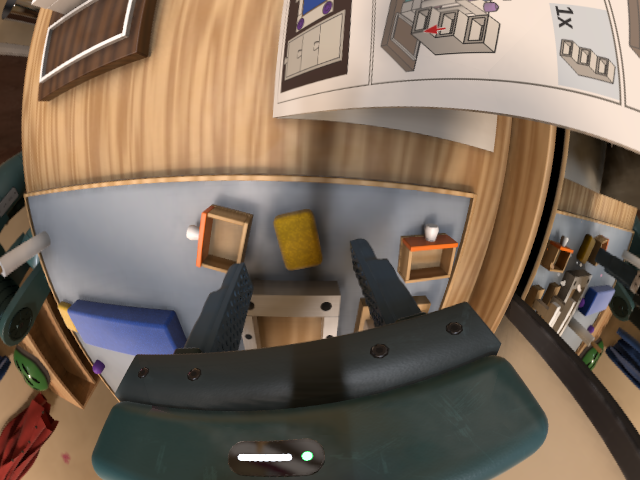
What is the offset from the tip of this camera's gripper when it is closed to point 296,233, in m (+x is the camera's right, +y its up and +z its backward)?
(-0.004, 0.020, -0.024)

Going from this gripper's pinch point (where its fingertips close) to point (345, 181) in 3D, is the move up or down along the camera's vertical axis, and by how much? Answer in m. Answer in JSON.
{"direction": "up", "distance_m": 0.057}

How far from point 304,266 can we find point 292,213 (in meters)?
0.041

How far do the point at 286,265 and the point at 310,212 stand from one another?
0.146 ft

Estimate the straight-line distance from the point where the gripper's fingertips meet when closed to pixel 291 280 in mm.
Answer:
60

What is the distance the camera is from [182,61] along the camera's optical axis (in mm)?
137

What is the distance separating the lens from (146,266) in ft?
0.633

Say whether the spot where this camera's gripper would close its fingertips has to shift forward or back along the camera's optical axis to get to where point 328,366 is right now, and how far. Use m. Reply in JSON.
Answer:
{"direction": "back", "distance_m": 0.097}

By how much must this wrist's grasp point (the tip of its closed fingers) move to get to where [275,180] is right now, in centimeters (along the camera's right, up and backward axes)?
(-1.9, 5.7, -1.8)

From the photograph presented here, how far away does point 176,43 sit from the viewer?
0.129 meters

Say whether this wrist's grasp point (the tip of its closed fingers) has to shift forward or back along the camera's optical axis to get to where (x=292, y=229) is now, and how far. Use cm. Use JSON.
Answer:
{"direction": "forward", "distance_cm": 2.2}

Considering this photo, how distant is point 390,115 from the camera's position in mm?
165

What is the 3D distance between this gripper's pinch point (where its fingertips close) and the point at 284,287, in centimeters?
5.3

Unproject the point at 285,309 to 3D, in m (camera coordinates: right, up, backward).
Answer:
(-0.028, -0.056, -0.192)

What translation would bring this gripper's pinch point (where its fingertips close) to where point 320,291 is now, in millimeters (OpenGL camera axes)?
(13, -25, -43)

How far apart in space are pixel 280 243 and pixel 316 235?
0.088 ft

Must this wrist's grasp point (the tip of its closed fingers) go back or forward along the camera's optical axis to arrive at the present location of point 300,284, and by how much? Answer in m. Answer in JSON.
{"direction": "forward", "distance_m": 0.051}

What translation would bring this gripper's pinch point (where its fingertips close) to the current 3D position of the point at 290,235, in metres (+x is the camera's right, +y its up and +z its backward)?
(-0.008, 0.019, -0.024)

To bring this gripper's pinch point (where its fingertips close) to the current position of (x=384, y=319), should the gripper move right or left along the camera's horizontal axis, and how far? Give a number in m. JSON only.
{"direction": "right", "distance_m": 0.035}

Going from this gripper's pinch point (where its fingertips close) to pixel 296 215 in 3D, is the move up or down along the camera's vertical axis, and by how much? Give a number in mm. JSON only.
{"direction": "up", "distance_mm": 33}
